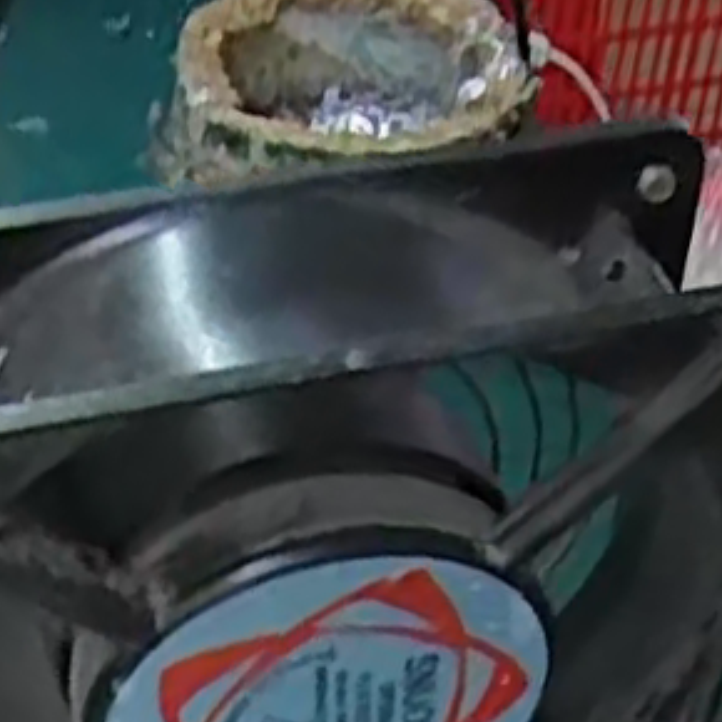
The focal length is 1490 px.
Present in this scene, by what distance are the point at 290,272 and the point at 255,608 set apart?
1.59 inches

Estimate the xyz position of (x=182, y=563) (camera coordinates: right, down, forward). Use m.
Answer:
(-0.021, 0.024, 0.178)

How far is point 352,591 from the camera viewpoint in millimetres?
179

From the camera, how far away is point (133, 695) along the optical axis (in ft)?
0.591

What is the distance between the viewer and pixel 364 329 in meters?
0.181

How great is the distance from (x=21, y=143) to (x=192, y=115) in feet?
0.224

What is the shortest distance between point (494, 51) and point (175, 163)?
82 millimetres

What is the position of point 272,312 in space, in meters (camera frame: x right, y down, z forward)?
(-0.011, -0.006, 0.178)

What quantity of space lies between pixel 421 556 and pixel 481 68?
21.5 centimetres

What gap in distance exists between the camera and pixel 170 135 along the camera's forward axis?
1.158ft

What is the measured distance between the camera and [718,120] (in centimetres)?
168.8

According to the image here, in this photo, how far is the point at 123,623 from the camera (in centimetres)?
17.4

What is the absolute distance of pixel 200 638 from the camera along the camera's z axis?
177 millimetres

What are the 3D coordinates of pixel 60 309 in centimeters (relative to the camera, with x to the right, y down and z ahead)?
(-3.5, -0.6, 17.4)

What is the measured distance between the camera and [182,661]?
179 millimetres

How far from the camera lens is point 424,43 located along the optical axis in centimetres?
39.7
